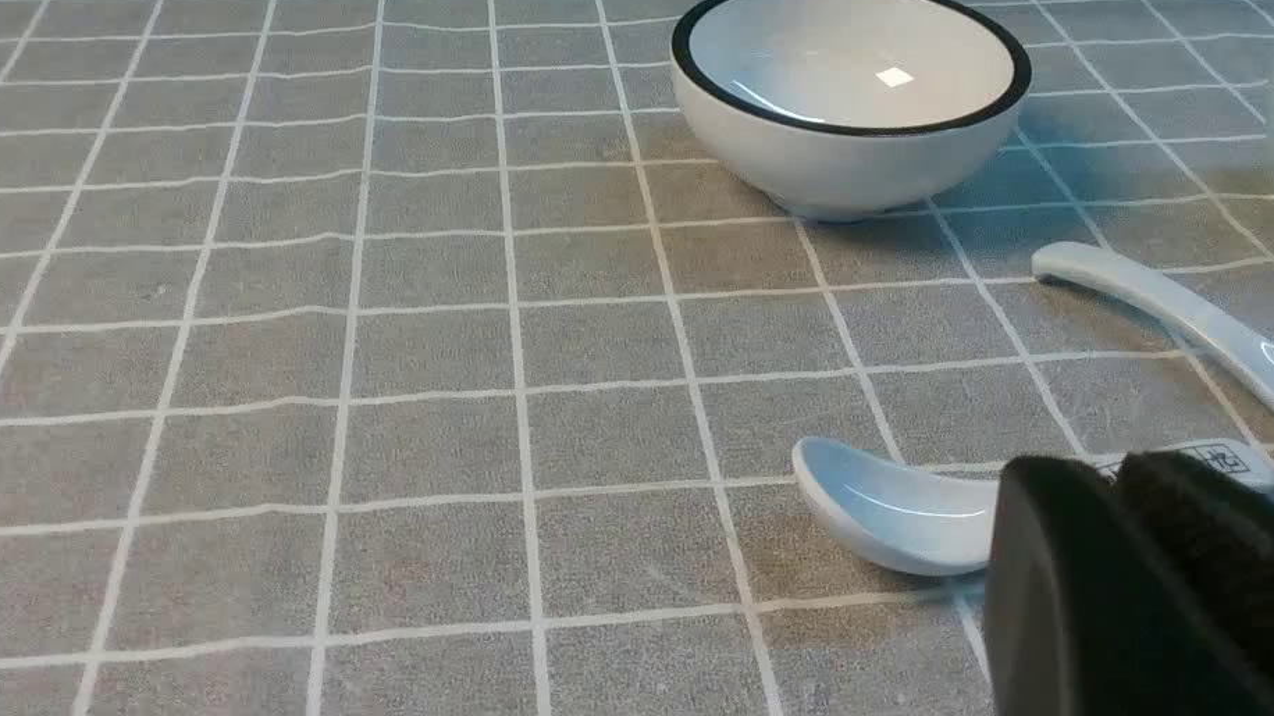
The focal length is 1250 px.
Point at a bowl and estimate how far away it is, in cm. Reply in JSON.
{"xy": [850, 81], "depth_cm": 44.5}
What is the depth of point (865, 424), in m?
0.34
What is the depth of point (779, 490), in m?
0.32
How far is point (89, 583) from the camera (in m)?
0.29
